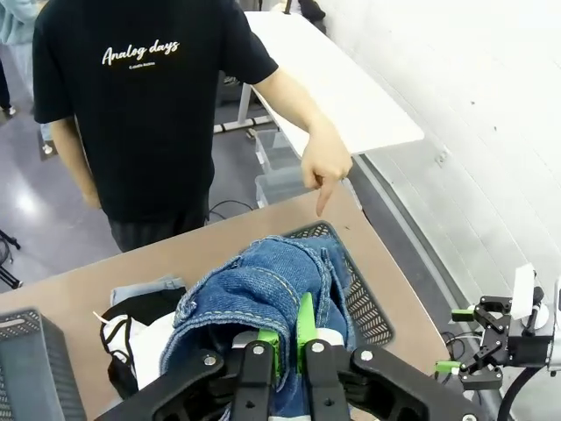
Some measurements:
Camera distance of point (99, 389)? 0.51 m
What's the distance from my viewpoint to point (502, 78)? 1.15 m
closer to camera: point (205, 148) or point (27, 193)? point (205, 148)
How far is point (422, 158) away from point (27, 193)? 2.60 m
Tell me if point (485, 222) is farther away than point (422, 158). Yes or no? no
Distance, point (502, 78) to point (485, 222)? 0.78 m
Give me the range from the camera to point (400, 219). 2.06 m
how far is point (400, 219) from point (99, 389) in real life 1.98 m
